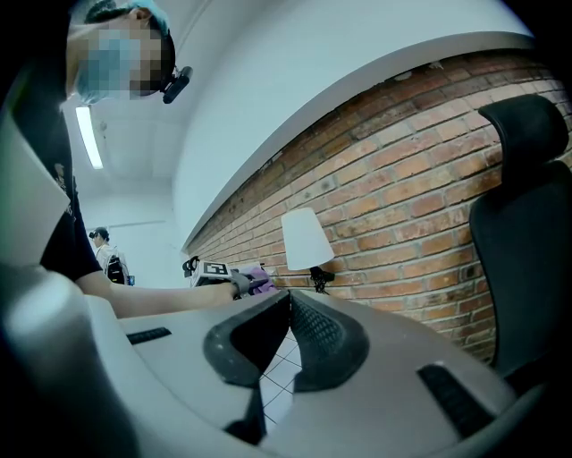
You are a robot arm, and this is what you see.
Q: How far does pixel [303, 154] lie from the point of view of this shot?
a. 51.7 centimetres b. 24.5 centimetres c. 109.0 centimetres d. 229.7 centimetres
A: a
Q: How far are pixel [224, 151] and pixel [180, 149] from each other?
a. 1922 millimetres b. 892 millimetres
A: a
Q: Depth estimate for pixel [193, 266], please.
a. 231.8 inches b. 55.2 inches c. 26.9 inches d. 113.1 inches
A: b
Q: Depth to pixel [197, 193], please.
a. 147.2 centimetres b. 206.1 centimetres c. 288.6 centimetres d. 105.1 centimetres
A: d
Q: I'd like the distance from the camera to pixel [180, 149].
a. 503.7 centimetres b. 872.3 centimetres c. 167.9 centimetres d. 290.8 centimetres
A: c
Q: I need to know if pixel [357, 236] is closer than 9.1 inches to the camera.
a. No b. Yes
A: a
